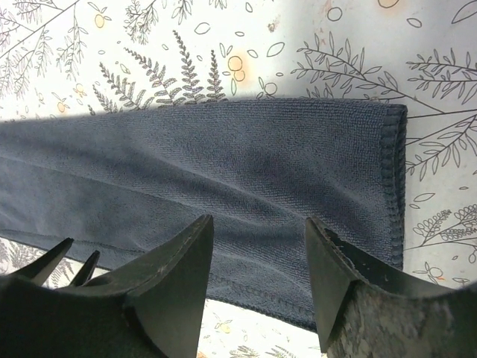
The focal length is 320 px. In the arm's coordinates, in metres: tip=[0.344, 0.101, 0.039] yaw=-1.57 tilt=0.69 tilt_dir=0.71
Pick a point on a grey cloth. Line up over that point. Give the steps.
Grey cloth: pixel (106, 180)
Going straight down, the gripper lands at: (289, 193)
Offset right in the image ≈ -0.153 m
Offset up in the image ≈ -0.020 m (measured parallel to the ground, though from here the point appears above the landing spot)
Image right, in the arm's axes = (cos(yaw), sin(yaw)) = (cos(-1.57), sin(-1.57)) = (0.001, -1.000)
Image up, in the arm's axes = (-sin(yaw), cos(yaw)) = (1.000, 0.001)
Move = offset right · image right + offset up · image up = -0.153 · (0.001, -1.000) + (-0.020) · (1.000, 0.001) = (-0.020, 0.153) m
Goal = tip + move = (0.344, 0.101) + (-0.020, 0.153) = (0.324, 0.254) m
Distance to move = √((-0.020)² + 0.153²) = 0.154 m
Lined up before moving (within 0.02 m)? 0.154 ≥ 0.02, so no
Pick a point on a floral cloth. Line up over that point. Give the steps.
Floral cloth: pixel (47, 59)
Going straight down, the gripper lands at: (289, 193)
Offset right in the image ≈ -0.211 m
Offset up in the image ≈ 0.068 m
Image right, in the arm's axes = (cos(yaw), sin(yaw)) = (cos(-1.57), sin(-1.57)) = (0.001, -1.000)
Image up, in the arm's axes = (-sin(yaw), cos(yaw)) = (1.000, 0.001)
Move = offset right · image right + offset up · image up = -0.211 · (0.001, -1.000) + 0.068 · (1.000, 0.001) = (0.068, 0.211) m
Goal = tip + move = (0.344, 0.101) + (0.068, 0.211) = (0.412, 0.312) m
Distance to move = √(0.068² + 0.211²) = 0.222 m
Lined up before moving (within 0.02 m)? 0.222 ≥ 0.02, so no
